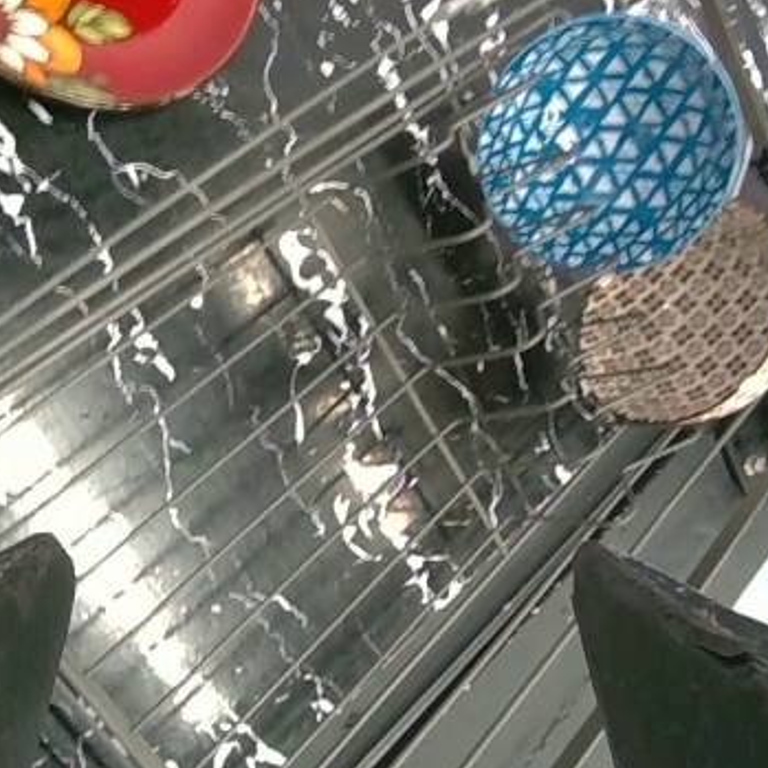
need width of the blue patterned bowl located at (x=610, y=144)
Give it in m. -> 0.117
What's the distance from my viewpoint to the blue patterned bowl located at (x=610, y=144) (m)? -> 0.391
